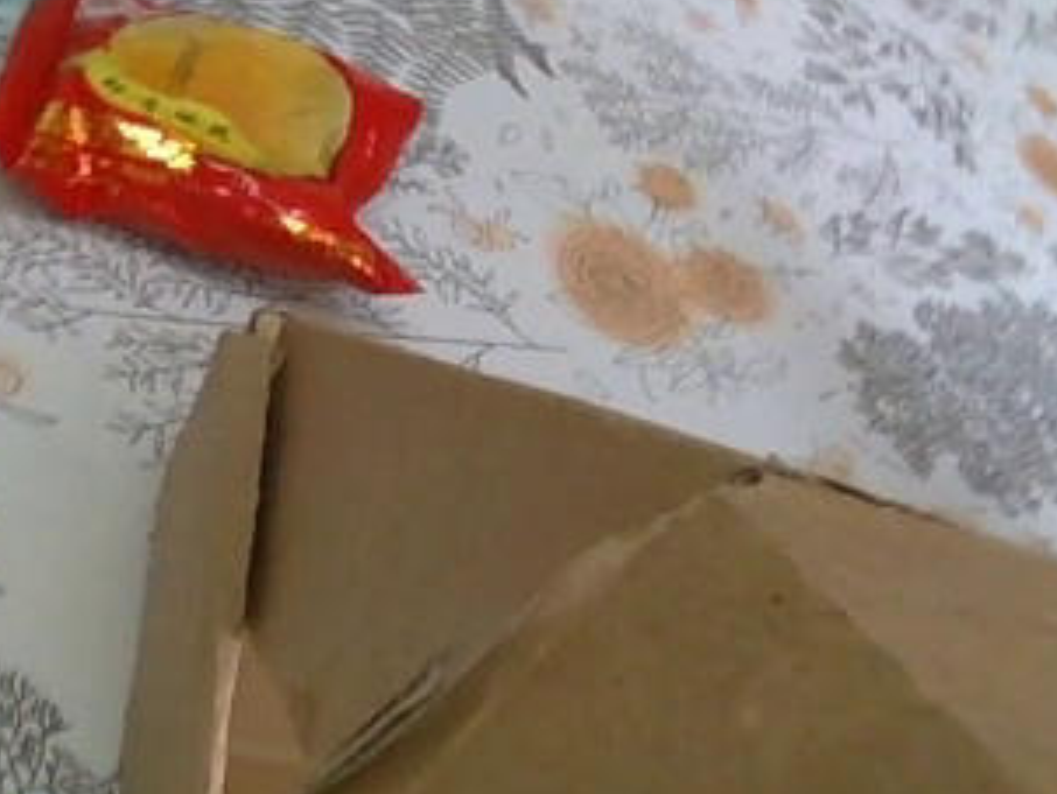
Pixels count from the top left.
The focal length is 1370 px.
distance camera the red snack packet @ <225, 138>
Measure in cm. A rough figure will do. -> Somewhere near 30 cm.
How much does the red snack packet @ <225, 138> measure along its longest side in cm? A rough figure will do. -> It's 9 cm long.
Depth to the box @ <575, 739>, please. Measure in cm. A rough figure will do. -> Approximately 9 cm.
